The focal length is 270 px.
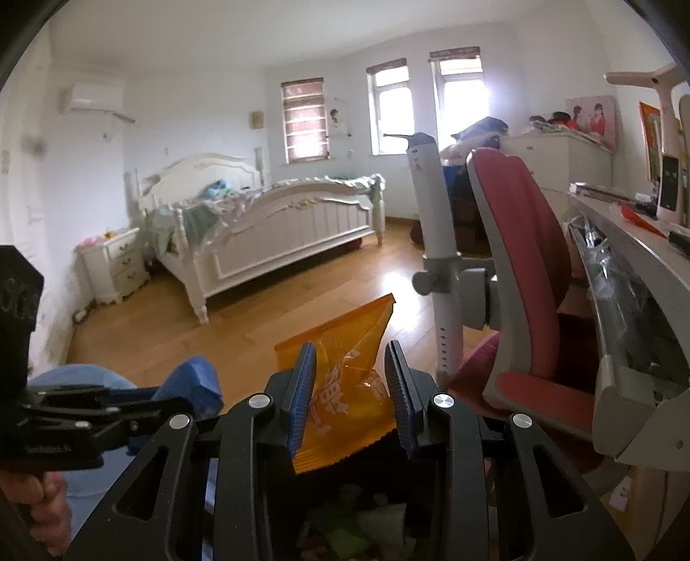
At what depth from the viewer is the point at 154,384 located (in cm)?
96.6

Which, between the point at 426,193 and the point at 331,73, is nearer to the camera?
the point at 426,193

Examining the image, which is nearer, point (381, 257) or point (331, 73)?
point (381, 257)

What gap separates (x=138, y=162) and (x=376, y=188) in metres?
2.87

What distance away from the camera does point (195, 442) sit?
0.06m

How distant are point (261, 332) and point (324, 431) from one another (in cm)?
134.8

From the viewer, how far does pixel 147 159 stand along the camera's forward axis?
2.28 meters

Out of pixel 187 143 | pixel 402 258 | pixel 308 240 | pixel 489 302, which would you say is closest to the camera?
pixel 489 302

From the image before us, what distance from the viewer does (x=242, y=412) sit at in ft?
0.24

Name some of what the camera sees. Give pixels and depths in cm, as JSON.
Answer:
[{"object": "crinkled orange snack packet", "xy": [345, 380], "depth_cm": 11.8}]

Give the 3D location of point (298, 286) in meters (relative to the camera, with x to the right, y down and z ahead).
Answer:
(-0.354, -0.015, 1.869)

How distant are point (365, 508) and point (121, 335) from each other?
190.8 centimetres

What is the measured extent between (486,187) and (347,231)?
207.2 centimetres

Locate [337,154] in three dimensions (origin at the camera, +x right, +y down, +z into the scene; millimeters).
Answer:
(-174, -1995, 3625)

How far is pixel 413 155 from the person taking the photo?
47.2 centimetres

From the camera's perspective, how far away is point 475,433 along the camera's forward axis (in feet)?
0.20

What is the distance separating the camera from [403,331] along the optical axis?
1.29 metres

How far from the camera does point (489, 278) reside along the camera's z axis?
35.4 centimetres
